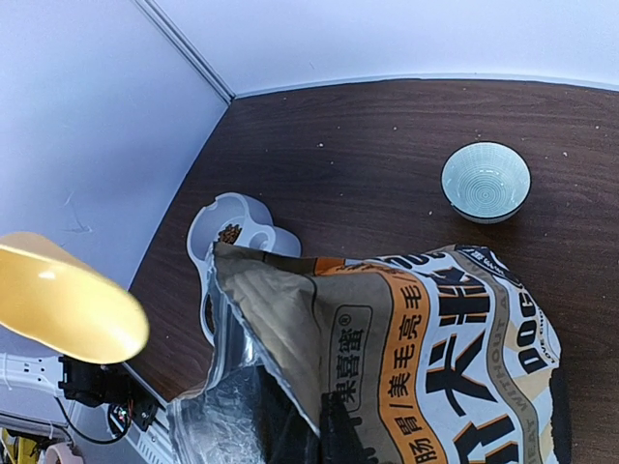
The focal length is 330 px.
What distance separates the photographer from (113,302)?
0.109 m

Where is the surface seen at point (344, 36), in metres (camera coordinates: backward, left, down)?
(-0.567, -0.060, -0.381)

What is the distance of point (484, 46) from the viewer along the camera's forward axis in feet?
1.499

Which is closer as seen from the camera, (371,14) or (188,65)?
(371,14)

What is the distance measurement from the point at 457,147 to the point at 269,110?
0.447 metres

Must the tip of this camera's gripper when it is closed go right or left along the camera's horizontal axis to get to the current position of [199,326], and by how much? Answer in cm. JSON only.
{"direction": "left", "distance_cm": 19.5}

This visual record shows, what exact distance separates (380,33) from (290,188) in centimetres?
34.1

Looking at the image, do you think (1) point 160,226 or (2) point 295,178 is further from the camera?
(1) point 160,226

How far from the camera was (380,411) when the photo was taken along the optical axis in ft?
0.347

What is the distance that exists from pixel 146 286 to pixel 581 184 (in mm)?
799

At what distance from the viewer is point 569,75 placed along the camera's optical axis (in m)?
0.408

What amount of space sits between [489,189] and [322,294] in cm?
35.0

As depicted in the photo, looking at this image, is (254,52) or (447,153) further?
(254,52)

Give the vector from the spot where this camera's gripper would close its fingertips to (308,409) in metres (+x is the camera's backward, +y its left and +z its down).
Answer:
(0.016, 0.003, -0.008)

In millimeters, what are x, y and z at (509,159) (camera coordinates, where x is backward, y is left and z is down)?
(-351, -241, -88)

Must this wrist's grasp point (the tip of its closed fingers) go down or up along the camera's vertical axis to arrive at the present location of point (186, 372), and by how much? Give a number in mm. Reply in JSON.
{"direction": "down", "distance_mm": 183}

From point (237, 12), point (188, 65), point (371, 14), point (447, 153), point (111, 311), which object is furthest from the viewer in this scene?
point (188, 65)

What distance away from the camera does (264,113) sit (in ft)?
2.392

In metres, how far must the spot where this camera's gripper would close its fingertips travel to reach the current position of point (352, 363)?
0.020

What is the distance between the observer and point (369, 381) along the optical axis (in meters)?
0.109

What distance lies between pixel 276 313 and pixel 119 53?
2.636 feet

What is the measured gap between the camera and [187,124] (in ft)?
2.628

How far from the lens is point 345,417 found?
0.245ft

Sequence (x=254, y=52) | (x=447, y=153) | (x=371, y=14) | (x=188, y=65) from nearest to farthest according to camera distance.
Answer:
(x=447, y=153), (x=371, y=14), (x=254, y=52), (x=188, y=65)

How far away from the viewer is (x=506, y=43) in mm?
428

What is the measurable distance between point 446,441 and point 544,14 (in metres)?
0.574

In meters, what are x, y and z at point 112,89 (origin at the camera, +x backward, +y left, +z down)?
(-0.609, 0.464, -0.323)
